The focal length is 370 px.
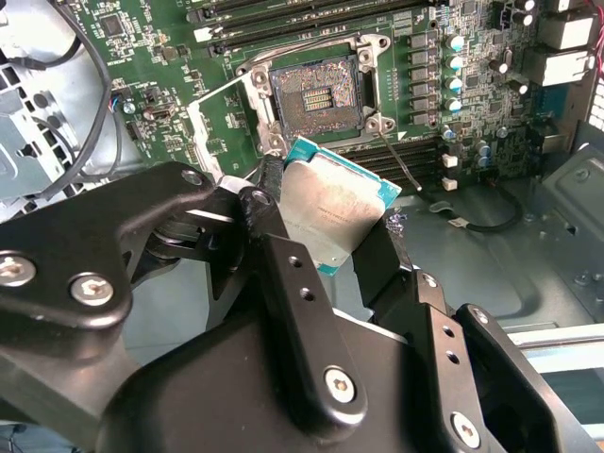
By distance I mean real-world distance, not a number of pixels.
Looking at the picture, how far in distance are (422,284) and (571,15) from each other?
20.3cm

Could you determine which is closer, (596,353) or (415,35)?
(596,353)

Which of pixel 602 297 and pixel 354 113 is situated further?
pixel 354 113

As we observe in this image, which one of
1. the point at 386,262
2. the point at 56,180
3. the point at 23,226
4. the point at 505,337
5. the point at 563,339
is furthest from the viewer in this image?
the point at 56,180

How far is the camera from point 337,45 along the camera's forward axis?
239 millimetres

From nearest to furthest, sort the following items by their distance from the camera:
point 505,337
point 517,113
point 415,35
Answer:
point 505,337 → point 415,35 → point 517,113

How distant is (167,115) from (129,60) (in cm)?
4.2

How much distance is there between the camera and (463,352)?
88 mm

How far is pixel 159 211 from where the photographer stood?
3.52 inches

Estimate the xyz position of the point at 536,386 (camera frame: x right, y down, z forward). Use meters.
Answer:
(0.055, 0.038, 0.087)

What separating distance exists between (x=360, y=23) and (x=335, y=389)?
23.1 centimetres

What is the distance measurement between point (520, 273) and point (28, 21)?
35.4 cm

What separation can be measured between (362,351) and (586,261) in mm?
189

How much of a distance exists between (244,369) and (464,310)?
0.072 meters

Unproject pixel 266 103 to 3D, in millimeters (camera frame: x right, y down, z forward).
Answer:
(-23, -83, 256)

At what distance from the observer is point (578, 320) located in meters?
0.188

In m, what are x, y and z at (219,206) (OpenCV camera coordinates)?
(-0.024, -0.005, 0.112)

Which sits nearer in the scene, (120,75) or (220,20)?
(220,20)

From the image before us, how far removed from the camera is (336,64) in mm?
246

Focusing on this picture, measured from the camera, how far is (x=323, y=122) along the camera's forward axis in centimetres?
26.9

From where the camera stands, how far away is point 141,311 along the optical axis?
0.851 feet

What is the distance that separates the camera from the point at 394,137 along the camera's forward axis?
0.277 meters

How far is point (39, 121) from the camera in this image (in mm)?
257
